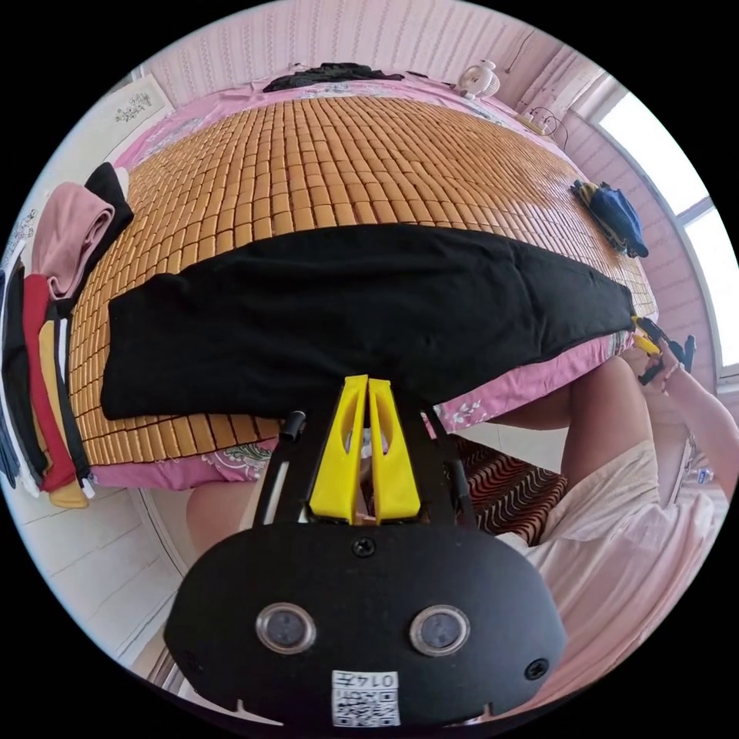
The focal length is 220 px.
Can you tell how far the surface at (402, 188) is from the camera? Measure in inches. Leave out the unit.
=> 9.6
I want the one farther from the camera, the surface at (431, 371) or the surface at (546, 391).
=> surface at (546, 391)
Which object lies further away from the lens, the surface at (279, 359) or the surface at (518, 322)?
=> surface at (518, 322)
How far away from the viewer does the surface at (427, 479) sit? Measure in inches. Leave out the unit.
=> 2.7
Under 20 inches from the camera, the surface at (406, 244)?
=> yes
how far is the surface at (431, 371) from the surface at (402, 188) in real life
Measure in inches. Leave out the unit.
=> 10.7
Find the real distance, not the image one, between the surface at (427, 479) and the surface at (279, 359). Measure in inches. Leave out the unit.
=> 6.3
